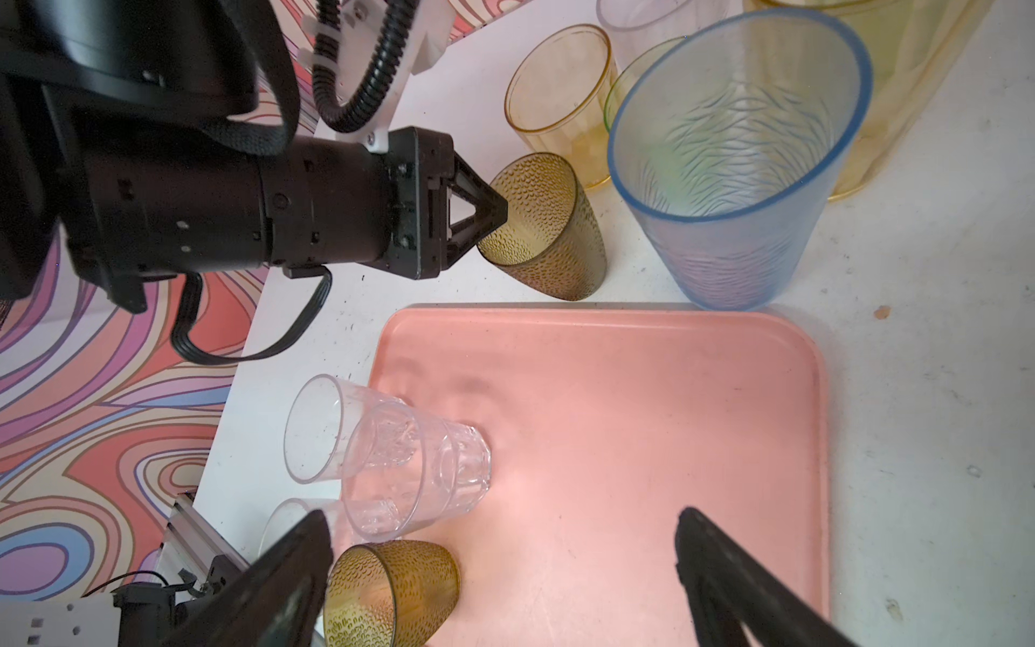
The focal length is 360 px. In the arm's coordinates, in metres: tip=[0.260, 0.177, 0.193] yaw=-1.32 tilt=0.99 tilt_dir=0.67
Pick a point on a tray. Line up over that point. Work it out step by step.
Tray: pixel (644, 414)
Where the gripper would land: (646, 508)
Error right in the picture ≈ 0.007 m
Error up in the picture ≈ 0.055 m
Picture right, in the arm's axes = (cos(yaw), sin(yaw)) = (cos(-1.32), sin(-1.32)) = (0.248, -0.969)
Picture up, in the arm's axes = (-sin(yaw), cos(yaw)) = (0.969, 0.248)
Move = error right × picture right + error up × picture up = 0.007 × (0.248, -0.969) + 0.055 × (0.969, 0.248) = (0.055, 0.007) m
Goal = tip + move = (0.260, 0.177) + (0.055, 0.007) = (0.315, 0.184) m
Length of the move = √(0.055² + 0.007²) = 0.055 m
Lined up before moving (within 0.02 m)? 0.055 ≥ 0.02, so no
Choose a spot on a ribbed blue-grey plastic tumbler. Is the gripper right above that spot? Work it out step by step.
Ribbed blue-grey plastic tumbler: pixel (735, 129)
Where the gripper would land: (646, 508)
Error right in the picture ≈ 0.086 m
Error up in the picture ≈ 0.165 m
Picture right, in the arm's axes = (cos(yaw), sin(yaw)) = (cos(-1.32), sin(-1.32)) = (0.248, -0.969)
Picture up, in the arm's axes = (-sin(yaw), cos(yaw)) = (0.969, 0.248)
Move = error right × picture right + error up × picture up = 0.086 × (0.248, -0.969) + 0.165 × (0.969, 0.248) = (0.181, -0.042) m
Goal = tip + move = (0.260, 0.177) + (0.181, -0.042) = (0.441, 0.135) m
Length of the move = √(0.181² + (-0.042)²) = 0.186 m
Lined up (within 0.02 m)? 0.186 ≥ 0.02, so no
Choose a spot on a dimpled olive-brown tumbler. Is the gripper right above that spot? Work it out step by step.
Dimpled olive-brown tumbler: pixel (393, 583)
Where the gripper would land: (646, 508)
Error right in the picture ≈ -0.148 m
Error up in the picture ≈ -0.044 m
Picture right, in the arm's axes = (cos(yaw), sin(yaw)) = (cos(-1.32), sin(-1.32)) = (0.248, -0.969)
Picture up, in the arm's axes = (-sin(yaw), cos(yaw)) = (0.969, 0.248)
Move = error right × picture right + error up × picture up = -0.148 × (0.248, -0.969) + (-0.044) × (0.969, 0.248) = (-0.079, 0.132) m
Goal = tip + move = (0.260, 0.177) + (-0.079, 0.132) = (0.181, 0.309) m
Length of the move = √((-0.079)² + 0.132²) = 0.154 m
Lined up (within 0.02 m)? 0.154 ≥ 0.02, so no
